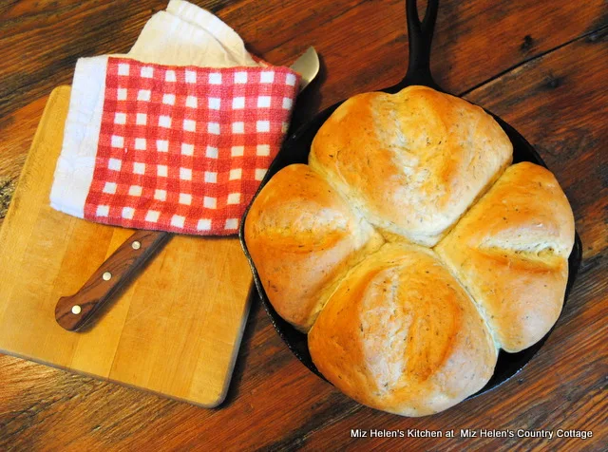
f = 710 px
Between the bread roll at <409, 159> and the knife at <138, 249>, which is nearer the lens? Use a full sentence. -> Out of the knife at <138, 249> and the bread roll at <409, 159>, closest to the camera is the bread roll.
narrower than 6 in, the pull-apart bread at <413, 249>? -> no
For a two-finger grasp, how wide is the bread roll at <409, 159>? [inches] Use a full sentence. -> The estimated width of the bread roll at <409, 159> is 6.0 in.
